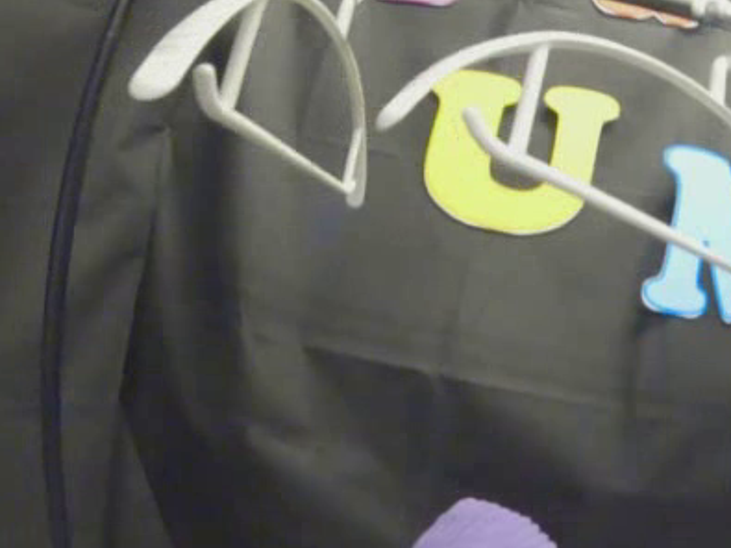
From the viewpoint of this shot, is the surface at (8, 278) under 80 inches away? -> Yep.
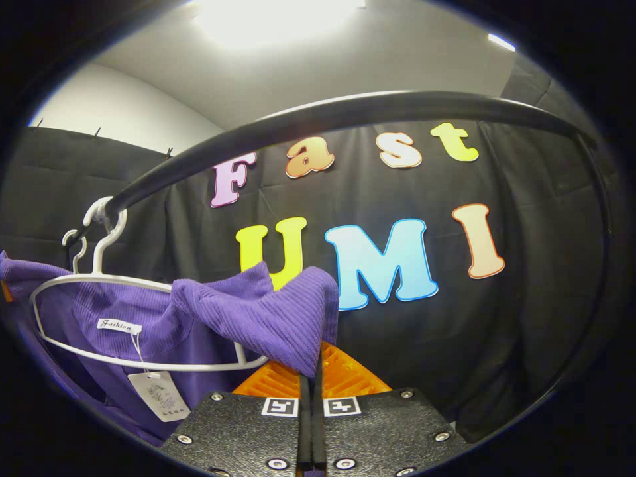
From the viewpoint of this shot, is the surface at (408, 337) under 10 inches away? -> Nope.
